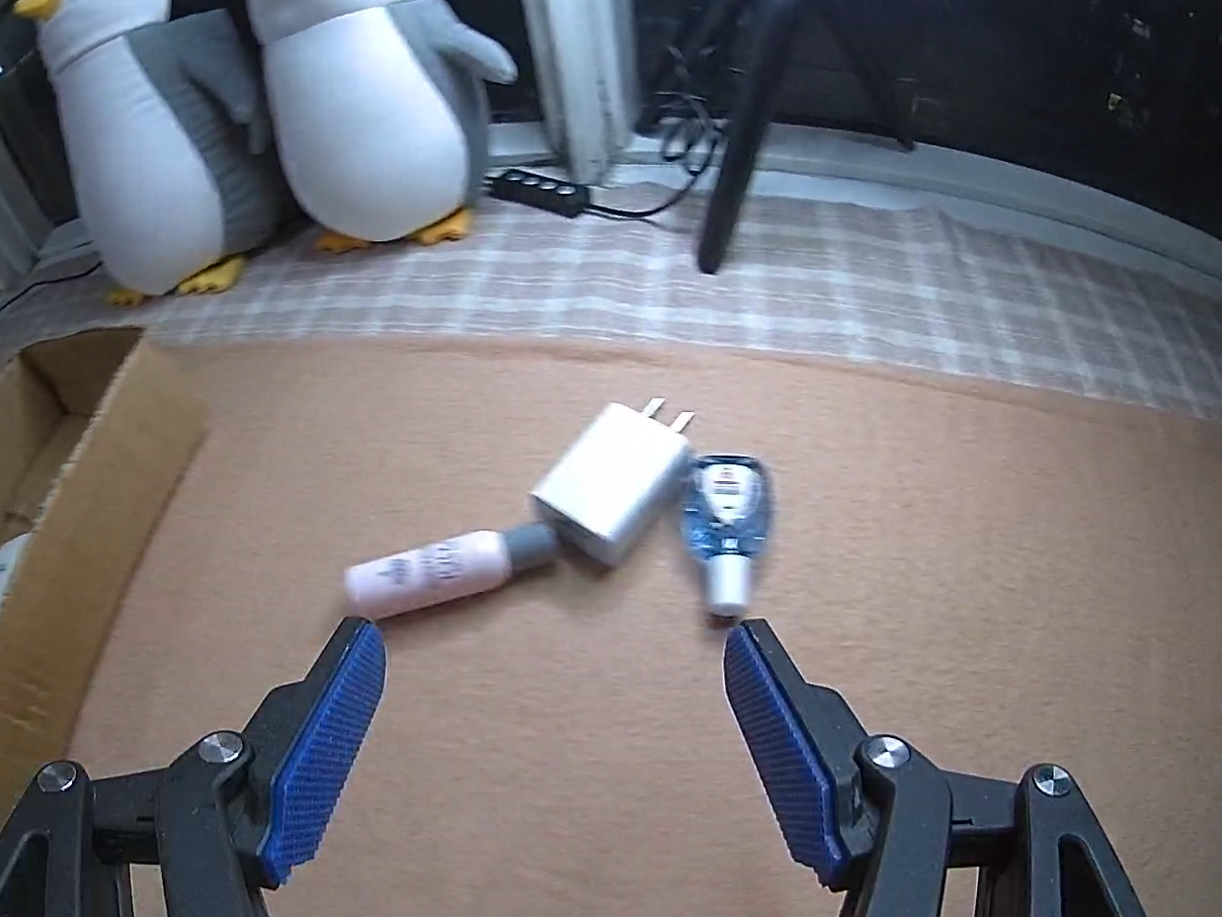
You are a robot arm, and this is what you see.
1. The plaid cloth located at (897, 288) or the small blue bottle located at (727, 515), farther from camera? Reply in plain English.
That's the plaid cloth.
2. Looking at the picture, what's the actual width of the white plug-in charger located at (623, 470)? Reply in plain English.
Approximately 3.8 cm.
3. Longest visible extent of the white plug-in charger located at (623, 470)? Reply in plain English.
About 5.3 cm, I think.
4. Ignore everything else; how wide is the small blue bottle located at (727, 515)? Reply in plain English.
Approximately 2.8 cm.
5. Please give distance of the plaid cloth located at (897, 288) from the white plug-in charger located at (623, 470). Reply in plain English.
Roughly 19.8 cm in a straight line.
